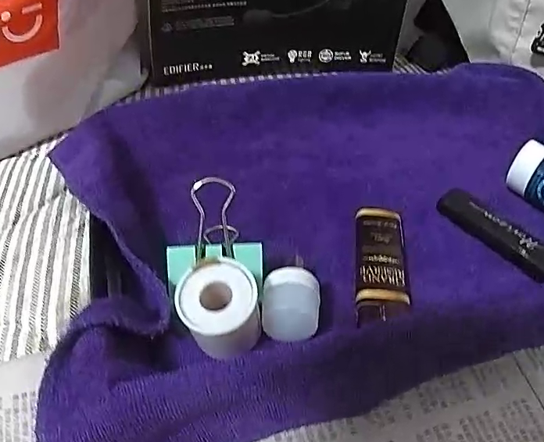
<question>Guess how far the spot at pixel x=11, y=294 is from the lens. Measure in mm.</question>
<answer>around 223mm</answer>
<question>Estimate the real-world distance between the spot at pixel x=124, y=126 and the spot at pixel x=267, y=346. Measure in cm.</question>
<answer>around 17.0cm</answer>
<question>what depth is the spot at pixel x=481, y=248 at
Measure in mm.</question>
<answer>around 234mm</answer>
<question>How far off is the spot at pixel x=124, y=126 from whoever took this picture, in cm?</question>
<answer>around 28.0cm</answer>
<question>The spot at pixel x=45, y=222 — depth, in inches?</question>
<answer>around 10.4in</answer>
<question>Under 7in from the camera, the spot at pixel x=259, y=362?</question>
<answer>yes</answer>
